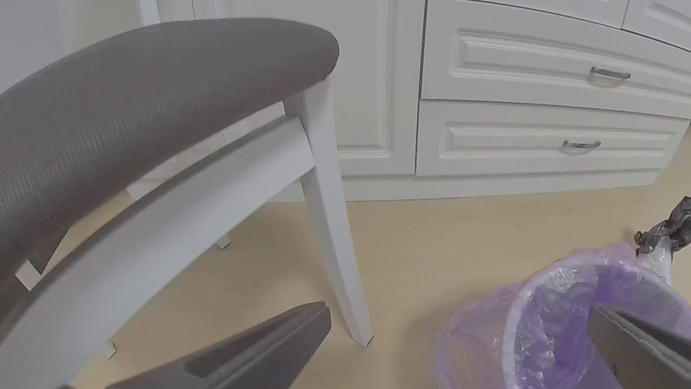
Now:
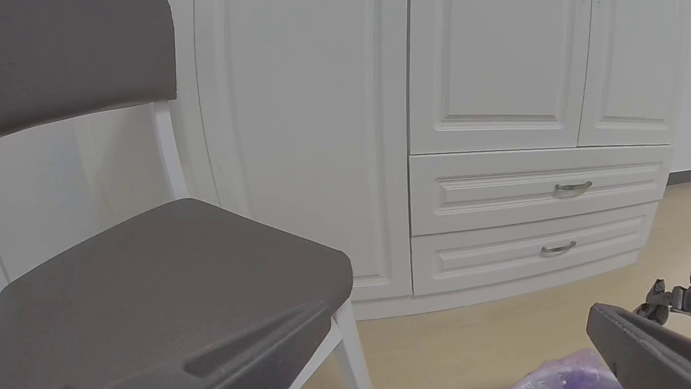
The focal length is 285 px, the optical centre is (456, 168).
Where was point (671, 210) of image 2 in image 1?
out of view
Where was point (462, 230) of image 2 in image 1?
[479, 100]
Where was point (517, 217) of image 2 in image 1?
[544, 96]
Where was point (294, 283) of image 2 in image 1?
[244, 41]
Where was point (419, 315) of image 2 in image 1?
[418, 201]
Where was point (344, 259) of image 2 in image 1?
[329, 34]
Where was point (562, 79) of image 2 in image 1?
out of view
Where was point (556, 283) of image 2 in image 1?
[571, 187]
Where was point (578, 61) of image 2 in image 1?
out of view
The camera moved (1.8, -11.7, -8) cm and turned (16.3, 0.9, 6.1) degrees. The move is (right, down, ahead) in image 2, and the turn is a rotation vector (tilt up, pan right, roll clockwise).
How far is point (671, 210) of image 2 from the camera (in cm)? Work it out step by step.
In image 1: out of view, so can't triangulate
Depth ≈ 131.4 cm
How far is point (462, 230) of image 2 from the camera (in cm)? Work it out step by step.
In image 1: (479, 100)
Lens distortion: small
Corrected for the turn = (479, 100) rotated by (-16.3, -0.9, -6.1) degrees = (471, 180)
Shift in y = 180 - 230 = -50 px
Pixels from centre = 180 - 168 = 12 px
Depth = (focal length × move down - pixels from centre × move ahead) / shift = (285 × (-11.7) - 12 × (-8)) / (-50) = (-3334.5 - (-96)) / (-50) = -3238.5 / (-50) = 64.8 cm
